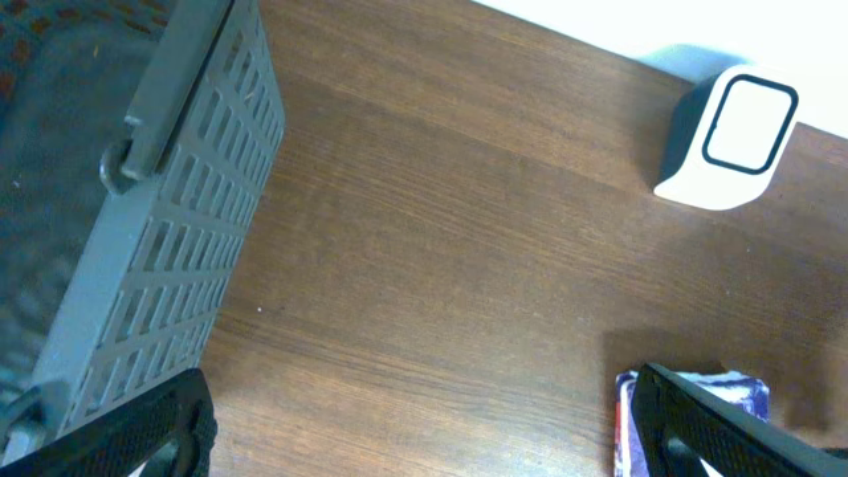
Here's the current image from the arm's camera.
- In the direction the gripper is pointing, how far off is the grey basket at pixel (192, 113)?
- Roughly 130 mm.
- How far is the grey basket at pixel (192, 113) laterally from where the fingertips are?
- Roughly 106 mm to the left.
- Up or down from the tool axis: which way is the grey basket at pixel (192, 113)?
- It's up.
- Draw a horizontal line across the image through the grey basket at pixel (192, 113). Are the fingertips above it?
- No.
